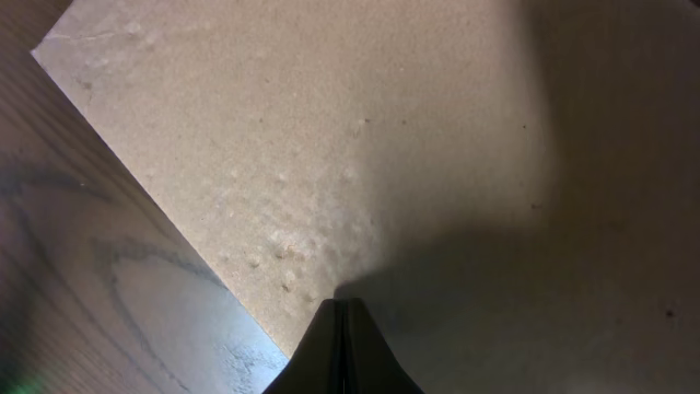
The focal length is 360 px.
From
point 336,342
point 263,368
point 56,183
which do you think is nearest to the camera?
point 336,342

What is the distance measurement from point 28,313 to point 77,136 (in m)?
0.126

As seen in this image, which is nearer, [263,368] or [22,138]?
[263,368]

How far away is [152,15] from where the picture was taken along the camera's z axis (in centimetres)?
9.2

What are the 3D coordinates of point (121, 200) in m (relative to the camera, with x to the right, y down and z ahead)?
(-0.142, 0.003, 0.222)

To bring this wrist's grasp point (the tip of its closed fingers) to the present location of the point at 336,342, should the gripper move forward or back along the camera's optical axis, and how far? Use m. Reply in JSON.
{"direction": "back", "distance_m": 0.022}

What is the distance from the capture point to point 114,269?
22.5cm

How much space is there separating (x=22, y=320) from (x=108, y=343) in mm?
68

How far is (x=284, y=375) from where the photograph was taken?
0.059 meters

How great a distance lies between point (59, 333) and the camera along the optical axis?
23.4 centimetres

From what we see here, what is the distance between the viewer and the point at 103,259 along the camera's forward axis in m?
0.226

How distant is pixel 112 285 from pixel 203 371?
8.1cm

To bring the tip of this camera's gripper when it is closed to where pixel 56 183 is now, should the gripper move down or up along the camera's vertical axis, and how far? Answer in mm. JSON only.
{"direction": "up", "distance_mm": 43}

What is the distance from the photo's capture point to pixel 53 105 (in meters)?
0.228

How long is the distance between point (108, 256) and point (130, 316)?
0.041m

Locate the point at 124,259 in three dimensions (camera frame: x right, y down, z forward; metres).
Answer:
(-0.141, 0.041, 0.223)

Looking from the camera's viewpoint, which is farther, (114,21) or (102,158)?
(102,158)

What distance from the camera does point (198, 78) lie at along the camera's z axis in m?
0.091

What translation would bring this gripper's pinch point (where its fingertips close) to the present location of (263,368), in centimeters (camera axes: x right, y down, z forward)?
(-4.9, 6.7, 11.4)

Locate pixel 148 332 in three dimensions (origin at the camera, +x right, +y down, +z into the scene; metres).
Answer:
(-0.125, 0.086, 0.222)

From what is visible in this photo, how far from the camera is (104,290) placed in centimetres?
22.7

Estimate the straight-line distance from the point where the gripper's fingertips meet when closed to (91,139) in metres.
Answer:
0.219

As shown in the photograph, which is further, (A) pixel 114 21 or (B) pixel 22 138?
(B) pixel 22 138

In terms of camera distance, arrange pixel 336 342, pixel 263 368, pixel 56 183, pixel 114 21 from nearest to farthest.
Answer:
1. pixel 336 342
2. pixel 114 21
3. pixel 263 368
4. pixel 56 183

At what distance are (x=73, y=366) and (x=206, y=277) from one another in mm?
117

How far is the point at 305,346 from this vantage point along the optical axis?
68 mm

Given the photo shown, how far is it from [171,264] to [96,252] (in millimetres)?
54
